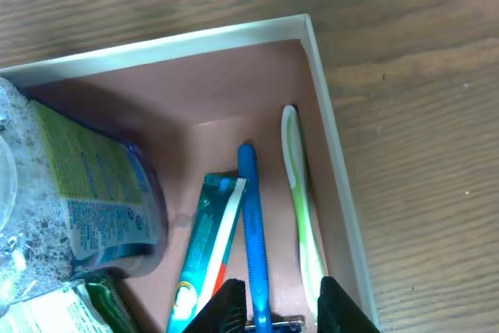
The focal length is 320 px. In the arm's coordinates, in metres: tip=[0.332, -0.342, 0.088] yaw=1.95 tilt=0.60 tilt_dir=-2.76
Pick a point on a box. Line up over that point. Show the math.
Box: at (187, 93)
Going straight down, the gripper lands at: (272, 261)
Offset right in the picture: about -0.041 m
Offset up in the picture: about 0.082 m
Picture right, in the arm's axes = (cos(yaw), sin(yaw)) = (cos(1.95), sin(1.95)) = (-0.370, 0.929)
Picture up, in the arm's axes = (-sin(yaw), cos(yaw)) = (-0.929, -0.370)
Move = offset right * picture right + offset up * picture up = -0.041 * (-0.370, 0.929) + 0.082 * (-0.929, -0.370) = (-0.061, -0.068) m
Goal = tip + move = (0.332, -0.342) + (-0.061, -0.068) = (0.271, -0.410) m
Distance to move = sqrt((-0.061)^2 + (-0.068)^2) = 0.091 m
Lined up before the move (within 0.02 m)? 0.091 >= 0.02, so no
